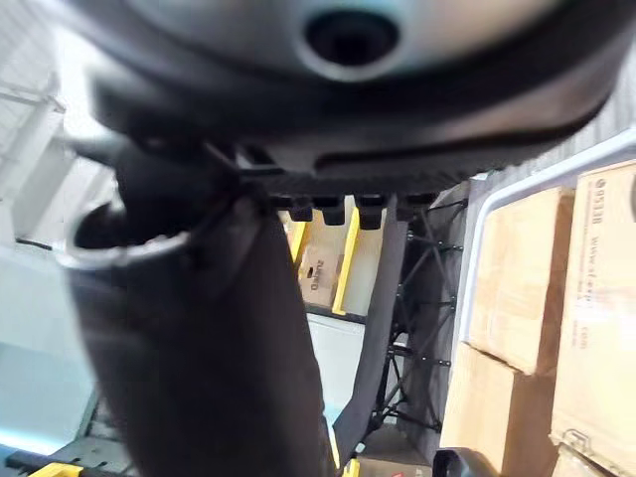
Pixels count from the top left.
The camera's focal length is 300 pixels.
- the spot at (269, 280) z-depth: 6.3 centimetres
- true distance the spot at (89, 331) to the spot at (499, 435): 38.2 centimetres
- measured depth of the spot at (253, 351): 6.1 centimetres
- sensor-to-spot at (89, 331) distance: 5.2 centimetres
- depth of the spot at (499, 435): 30.6 centimetres
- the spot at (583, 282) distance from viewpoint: 27.9 centimetres
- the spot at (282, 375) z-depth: 6.6 centimetres
